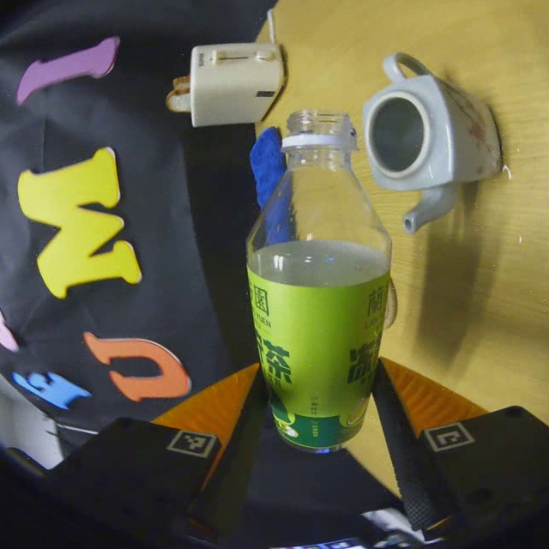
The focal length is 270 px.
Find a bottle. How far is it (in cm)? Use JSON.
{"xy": [319, 239], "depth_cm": 9.1}
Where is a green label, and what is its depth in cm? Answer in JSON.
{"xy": [316, 322], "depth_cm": 9.2}
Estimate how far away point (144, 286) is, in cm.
54.5
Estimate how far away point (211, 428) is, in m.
0.078
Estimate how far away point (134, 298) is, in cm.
54.4
